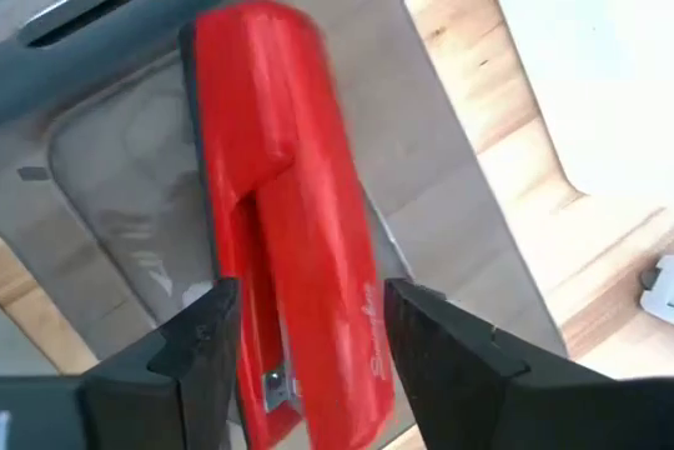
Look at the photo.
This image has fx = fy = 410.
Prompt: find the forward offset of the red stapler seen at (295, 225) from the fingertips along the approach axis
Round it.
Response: 0.04 metres forward.

